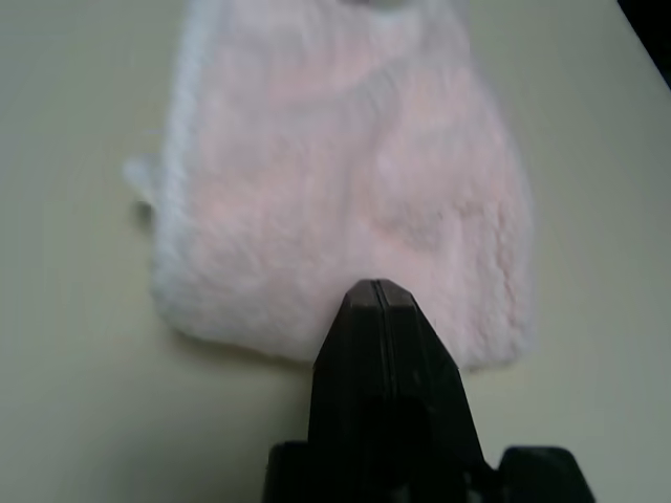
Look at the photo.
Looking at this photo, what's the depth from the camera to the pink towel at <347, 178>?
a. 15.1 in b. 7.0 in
b. 7.0 in
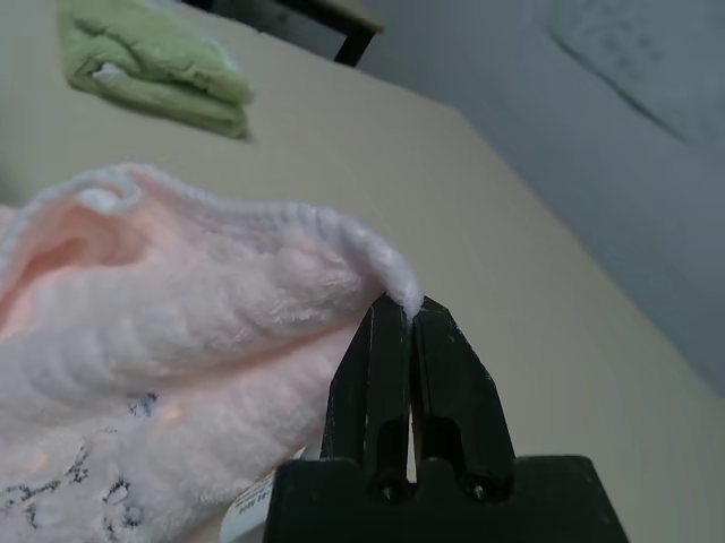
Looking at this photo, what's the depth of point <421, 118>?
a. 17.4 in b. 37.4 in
b. 37.4 in
